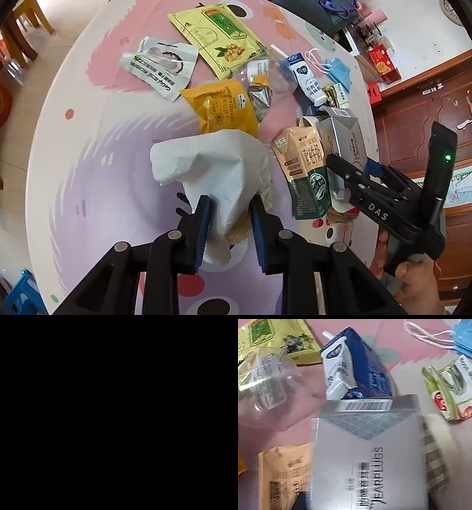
- Length of the straight line joining the green wrapper at (461,392) and the blue-and-white carton at (355,371)?
- around 103 millimeters
- is the point at (342,350) closer than 90 millimeters to the camera
True or false?
- false
- what depth is the blue-and-white carton at (355,371) at
- around 158 millimeters
- Which is the more distant of the point at (468,335) and the point at (316,489)?
- the point at (468,335)
- I want to know how far the green wrapper at (461,392) is from the camera.
- around 185 millimeters
- What depth would a depth sensor at the camera report for the point at (432,465)?
- around 116 millimeters
